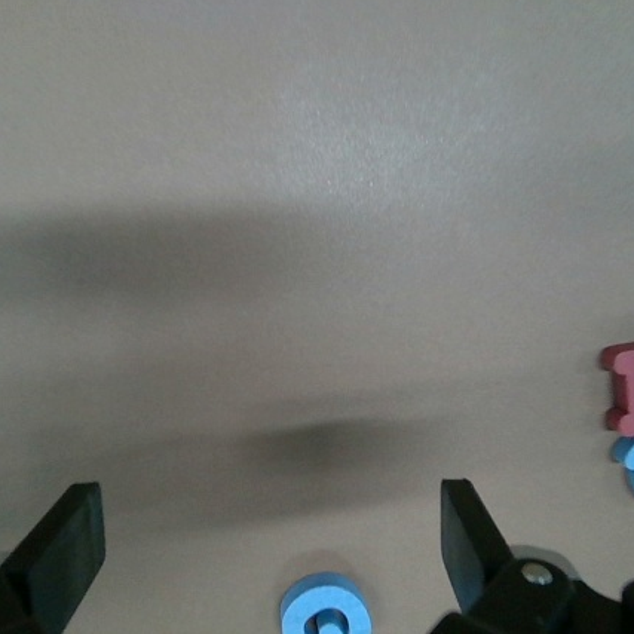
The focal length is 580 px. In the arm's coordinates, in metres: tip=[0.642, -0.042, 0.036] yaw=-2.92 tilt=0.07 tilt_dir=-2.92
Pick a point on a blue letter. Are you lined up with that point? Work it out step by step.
Blue letter: pixel (325, 612)
Going straight down, the gripper lands at: (271, 436)
Gap right in the picture ~ 0.018 m
Gap up in the picture ~ -0.069 m
Picture right, in the arm's axes = (cos(yaw), sin(yaw)) = (cos(-2.92), sin(-2.92)) = (-0.976, -0.220)
Picture up, in the arm's axes = (-sin(yaw), cos(yaw)) = (0.220, -0.976)
Move = gap right * picture right + gap up * picture up = 0.018 * (-0.976, -0.220) + (-0.069) * (0.220, -0.976) = (-0.033, 0.063) m
Goal = tip + move = (0.642, -0.042) + (-0.033, 0.063) = (0.609, 0.021) m
Distance to move = sqrt((-0.033)**2 + 0.063**2) = 0.071 m
Lined up (within 0.02 m)? 0.071 >= 0.02, so no
